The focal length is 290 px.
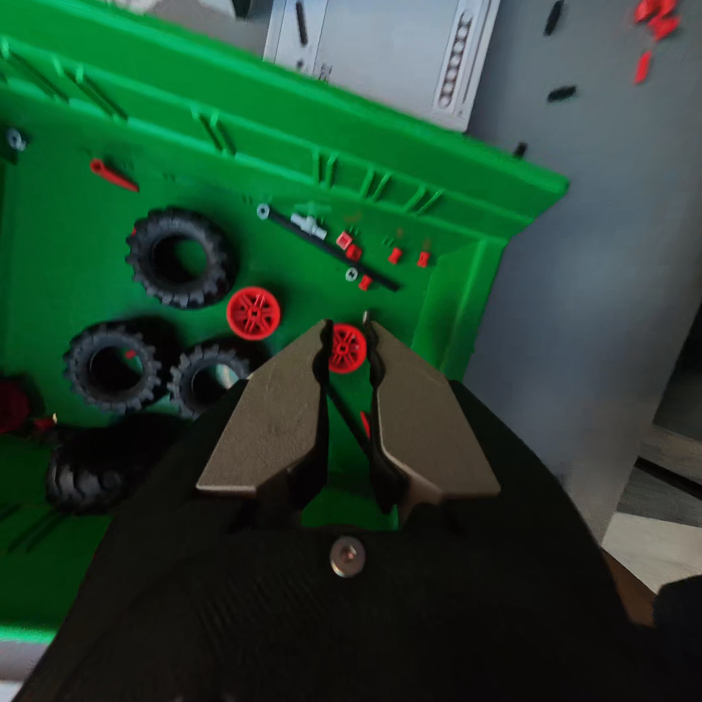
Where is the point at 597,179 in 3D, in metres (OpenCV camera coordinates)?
(0.176, -0.122, 0.210)

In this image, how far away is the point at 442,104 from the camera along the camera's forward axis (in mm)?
179

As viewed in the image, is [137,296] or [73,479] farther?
[137,296]

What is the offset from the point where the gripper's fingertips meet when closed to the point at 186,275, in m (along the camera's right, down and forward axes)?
(-0.104, -0.033, 0.034)

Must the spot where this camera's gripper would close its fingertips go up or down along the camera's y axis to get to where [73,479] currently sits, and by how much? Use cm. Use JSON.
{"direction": "down", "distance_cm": 7.9}

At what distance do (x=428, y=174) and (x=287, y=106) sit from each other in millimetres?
57

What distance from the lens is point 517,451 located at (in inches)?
2.84

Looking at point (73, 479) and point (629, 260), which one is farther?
point (629, 260)

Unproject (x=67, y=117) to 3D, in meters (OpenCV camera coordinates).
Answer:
(-0.131, -0.109, 0.137)

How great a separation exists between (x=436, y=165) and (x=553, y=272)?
0.161m

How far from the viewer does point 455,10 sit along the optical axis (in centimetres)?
17.5

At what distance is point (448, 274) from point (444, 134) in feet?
0.308

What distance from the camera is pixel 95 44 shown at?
0.092 m

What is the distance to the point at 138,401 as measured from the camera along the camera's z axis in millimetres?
173

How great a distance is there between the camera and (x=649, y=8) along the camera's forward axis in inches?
7.41

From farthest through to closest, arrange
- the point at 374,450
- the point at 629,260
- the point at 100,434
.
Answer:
the point at 629,260 > the point at 100,434 > the point at 374,450

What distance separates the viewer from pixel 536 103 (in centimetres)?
19.7

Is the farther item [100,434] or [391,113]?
[100,434]

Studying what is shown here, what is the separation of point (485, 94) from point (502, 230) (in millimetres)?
119

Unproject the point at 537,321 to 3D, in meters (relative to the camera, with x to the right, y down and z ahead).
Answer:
(0.141, -0.023, 0.223)

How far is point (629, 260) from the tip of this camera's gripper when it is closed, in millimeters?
229

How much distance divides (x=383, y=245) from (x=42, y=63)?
0.541 ft

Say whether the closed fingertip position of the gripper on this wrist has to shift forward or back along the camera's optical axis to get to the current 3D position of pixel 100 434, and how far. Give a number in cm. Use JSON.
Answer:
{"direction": "forward", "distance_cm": 2.3}

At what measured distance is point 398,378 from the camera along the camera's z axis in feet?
0.313

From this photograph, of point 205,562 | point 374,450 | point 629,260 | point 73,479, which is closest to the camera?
point 205,562

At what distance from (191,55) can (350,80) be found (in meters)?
0.128

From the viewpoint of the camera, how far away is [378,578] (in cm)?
4.7
